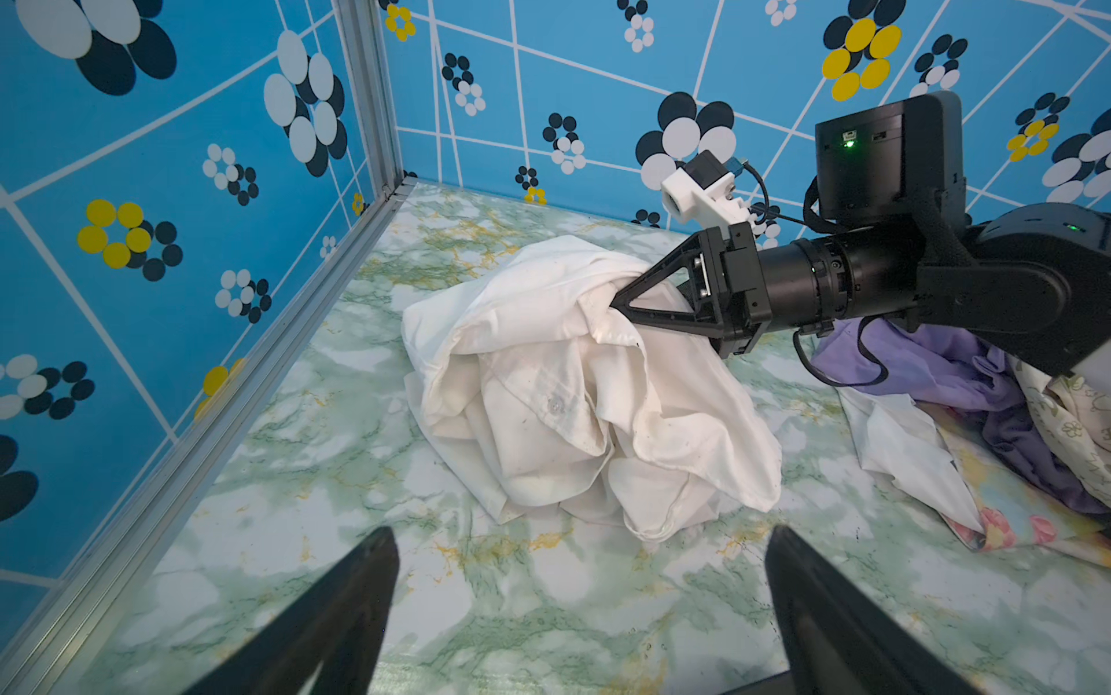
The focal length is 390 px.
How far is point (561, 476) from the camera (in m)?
0.298
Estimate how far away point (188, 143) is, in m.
0.318
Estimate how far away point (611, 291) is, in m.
0.273
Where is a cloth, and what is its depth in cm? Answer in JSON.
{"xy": [584, 411], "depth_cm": 26.5}
